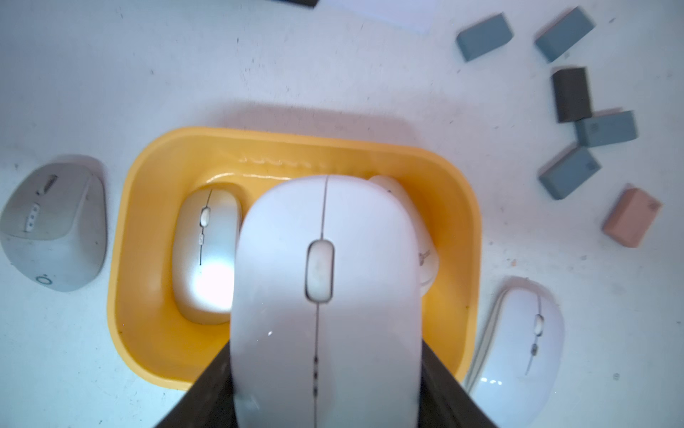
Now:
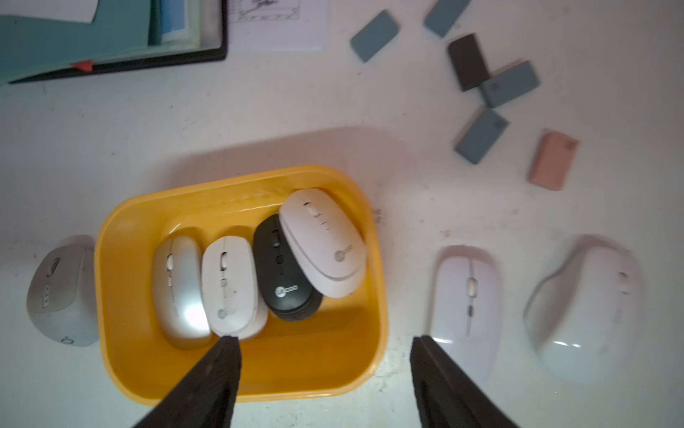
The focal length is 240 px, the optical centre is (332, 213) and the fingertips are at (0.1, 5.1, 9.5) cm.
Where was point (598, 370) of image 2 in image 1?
out of view
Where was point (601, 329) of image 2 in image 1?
out of view
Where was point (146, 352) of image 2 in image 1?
[153, 317]
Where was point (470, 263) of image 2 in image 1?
[539, 299]
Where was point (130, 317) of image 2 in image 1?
[144, 270]
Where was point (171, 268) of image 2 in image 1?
[205, 225]
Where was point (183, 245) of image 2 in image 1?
[223, 202]
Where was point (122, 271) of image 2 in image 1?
[148, 212]
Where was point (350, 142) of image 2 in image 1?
[434, 139]
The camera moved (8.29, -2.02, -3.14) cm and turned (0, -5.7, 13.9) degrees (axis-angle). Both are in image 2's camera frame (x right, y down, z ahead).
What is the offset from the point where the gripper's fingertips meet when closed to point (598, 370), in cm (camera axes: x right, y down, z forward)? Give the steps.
Match in image 1: out of view, so can't triangulate
Depth by eye ≈ 20.0 cm
Right of the camera ≈ 22.3 cm
Down from the camera ≈ 12.2 cm
From the fingertips = (right, down, depth) − fingertips = (22.3, 12.2, 20.0) − (0.1, 5.1, 9.5) = (22.2, 7.1, 10.5) cm
Between the fingers? no
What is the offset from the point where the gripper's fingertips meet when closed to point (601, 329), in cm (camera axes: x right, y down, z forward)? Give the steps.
Match in image 1: out of view, so can't triangulate
Depth by eye ≈ 19.3 cm
Right of the camera ≈ 21.7 cm
Down from the camera ≈ 8.7 cm
From the fingertips = (right, down, depth) − fingertips = (21.7, 8.7, 19.3) − (0.1, 5.1, 9.5) = (21.6, 3.6, 9.8) cm
Between the fingers? no
